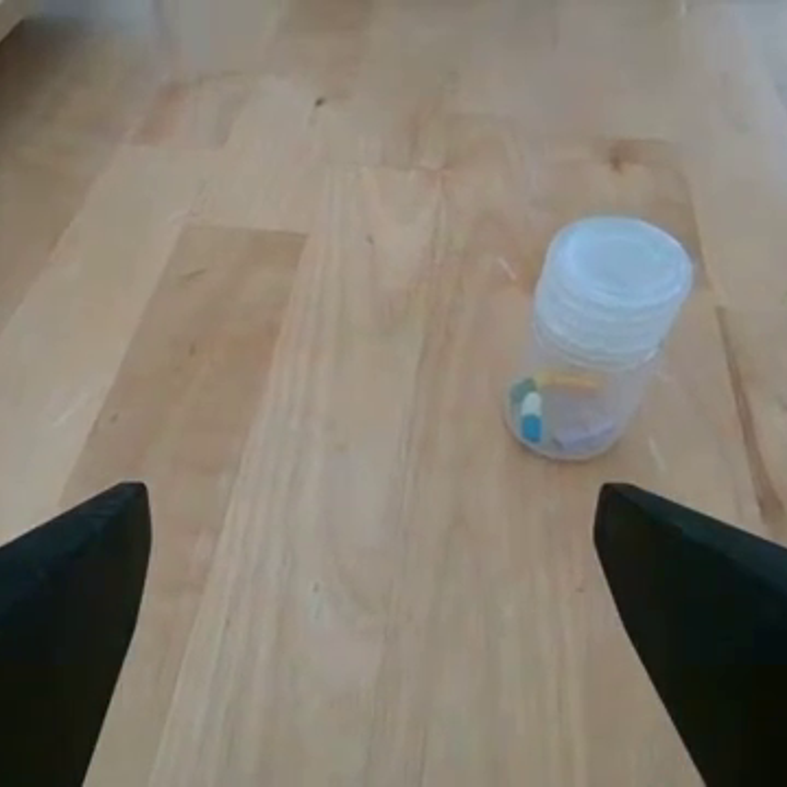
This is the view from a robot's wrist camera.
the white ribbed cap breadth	1.2 in.
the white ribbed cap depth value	6.2 in.
